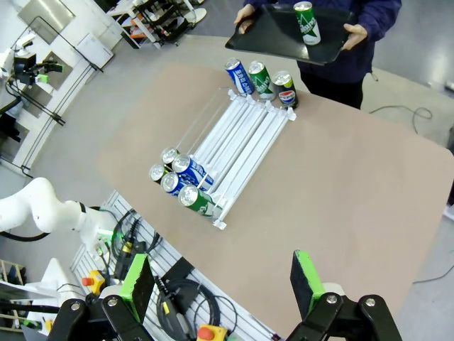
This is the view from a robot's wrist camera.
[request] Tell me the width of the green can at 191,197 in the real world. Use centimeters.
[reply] 4.7 centimeters
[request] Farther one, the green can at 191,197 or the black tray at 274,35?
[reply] The black tray
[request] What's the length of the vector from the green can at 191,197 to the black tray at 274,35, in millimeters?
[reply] 530 millimeters
